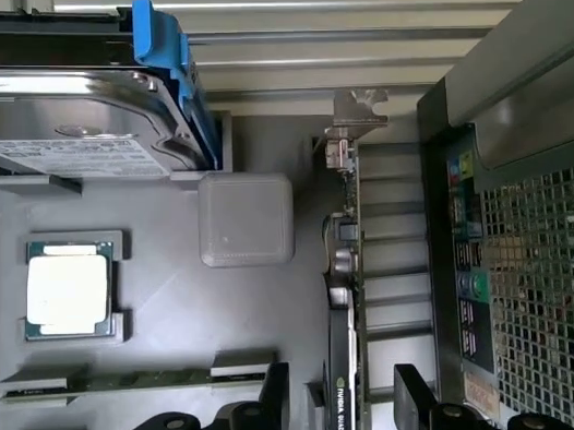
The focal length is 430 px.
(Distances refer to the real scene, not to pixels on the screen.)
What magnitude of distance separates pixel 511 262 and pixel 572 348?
49mm

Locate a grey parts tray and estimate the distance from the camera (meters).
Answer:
[170, 310], 0.261 meters

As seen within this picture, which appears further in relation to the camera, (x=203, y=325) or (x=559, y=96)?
(x=203, y=325)

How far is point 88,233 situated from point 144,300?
0.051 metres

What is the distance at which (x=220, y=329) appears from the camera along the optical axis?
262 mm

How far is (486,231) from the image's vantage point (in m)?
0.225

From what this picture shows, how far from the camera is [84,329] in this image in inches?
9.61

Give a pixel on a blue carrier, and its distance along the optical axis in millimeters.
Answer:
(94, 112), 143 millimeters

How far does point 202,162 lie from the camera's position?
22.8 cm

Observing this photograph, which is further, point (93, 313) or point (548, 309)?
point (93, 313)

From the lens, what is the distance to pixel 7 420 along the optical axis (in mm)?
246

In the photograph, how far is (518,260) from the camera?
19.5 centimetres

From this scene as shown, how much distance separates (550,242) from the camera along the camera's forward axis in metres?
0.173

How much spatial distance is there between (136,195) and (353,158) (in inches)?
5.62

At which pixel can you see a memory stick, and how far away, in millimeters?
(127, 380), 244 millimeters

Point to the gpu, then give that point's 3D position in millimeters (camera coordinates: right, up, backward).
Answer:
(343, 331), at (25, -51, -189)

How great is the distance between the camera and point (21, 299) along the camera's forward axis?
9.82 inches

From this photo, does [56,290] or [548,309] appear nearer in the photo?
[548,309]

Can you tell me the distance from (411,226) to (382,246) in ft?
0.078

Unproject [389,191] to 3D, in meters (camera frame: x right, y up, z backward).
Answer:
(0.067, 0.015, -0.280)

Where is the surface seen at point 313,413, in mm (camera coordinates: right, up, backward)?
(15, -109, -235)

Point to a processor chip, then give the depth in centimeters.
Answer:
(67, 290), 24.4 centimeters
